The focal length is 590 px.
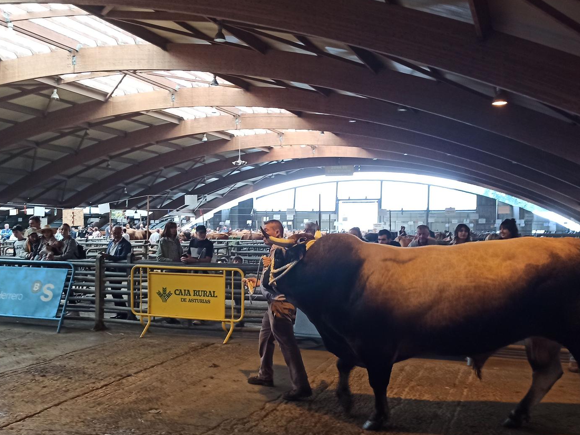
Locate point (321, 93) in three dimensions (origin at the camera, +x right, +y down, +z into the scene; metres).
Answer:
(1.22, -4.79, 23.19)

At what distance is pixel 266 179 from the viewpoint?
185 feet

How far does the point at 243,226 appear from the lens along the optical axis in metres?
58.4

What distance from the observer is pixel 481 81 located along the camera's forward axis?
12.7 m

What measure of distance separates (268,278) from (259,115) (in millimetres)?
26896

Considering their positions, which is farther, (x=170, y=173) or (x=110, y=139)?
(x=170, y=173)

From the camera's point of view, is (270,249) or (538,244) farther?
(270,249)

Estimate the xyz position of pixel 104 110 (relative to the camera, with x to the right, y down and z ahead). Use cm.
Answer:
(-878, -505, 2839)

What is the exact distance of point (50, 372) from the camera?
7.50 metres

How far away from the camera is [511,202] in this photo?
49926 millimetres

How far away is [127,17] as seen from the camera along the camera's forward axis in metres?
16.1

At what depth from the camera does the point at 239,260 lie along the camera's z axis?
1437 cm

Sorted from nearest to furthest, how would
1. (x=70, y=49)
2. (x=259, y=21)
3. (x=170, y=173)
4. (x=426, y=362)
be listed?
(x=426, y=362), (x=259, y=21), (x=70, y=49), (x=170, y=173)

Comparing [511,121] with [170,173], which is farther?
[170,173]

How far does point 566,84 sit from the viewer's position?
38.6 ft

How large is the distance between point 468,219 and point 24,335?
46010 mm

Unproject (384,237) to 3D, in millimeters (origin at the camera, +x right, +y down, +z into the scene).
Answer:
(2072, 448, 12994)

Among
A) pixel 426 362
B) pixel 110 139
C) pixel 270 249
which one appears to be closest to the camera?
pixel 270 249

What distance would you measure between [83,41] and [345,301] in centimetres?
1882

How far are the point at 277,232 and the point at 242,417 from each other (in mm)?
1898

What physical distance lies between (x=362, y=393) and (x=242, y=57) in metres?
14.2

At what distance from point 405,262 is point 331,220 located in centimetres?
4788

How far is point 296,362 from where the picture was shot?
21.0 ft
